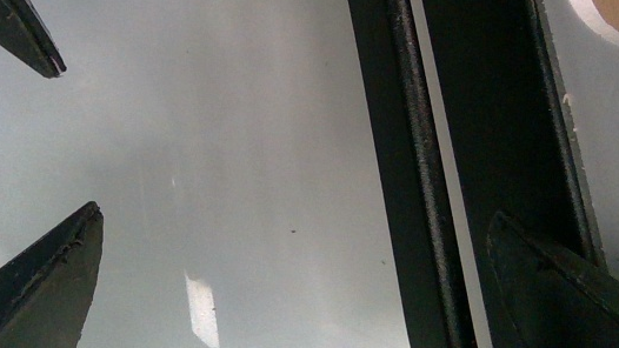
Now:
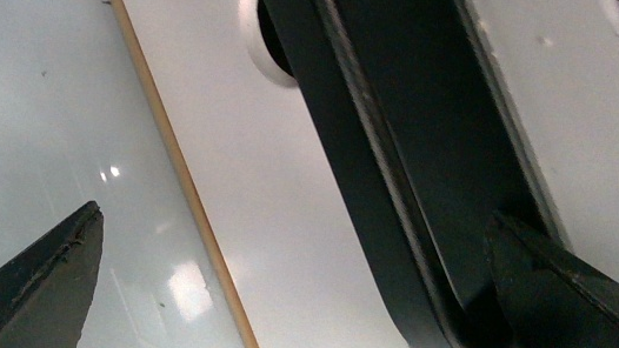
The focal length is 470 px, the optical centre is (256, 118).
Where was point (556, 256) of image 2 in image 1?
on the gripper
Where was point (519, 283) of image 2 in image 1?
on the gripper
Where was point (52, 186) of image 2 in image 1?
[325, 157]
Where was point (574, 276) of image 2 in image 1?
on the gripper
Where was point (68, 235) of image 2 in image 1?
on the gripper
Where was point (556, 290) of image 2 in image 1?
on the gripper
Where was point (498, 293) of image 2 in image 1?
on the gripper
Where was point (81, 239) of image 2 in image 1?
on the gripper
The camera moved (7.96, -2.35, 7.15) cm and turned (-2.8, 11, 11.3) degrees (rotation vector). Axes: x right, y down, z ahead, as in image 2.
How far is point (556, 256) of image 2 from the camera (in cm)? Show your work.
In image 1: it moves with the camera, so can't triangulate
Depth ≈ 8.2 cm
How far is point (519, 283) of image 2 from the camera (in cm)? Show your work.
In image 1: it moves with the camera, so can't triangulate
Depth ≈ 8.8 cm
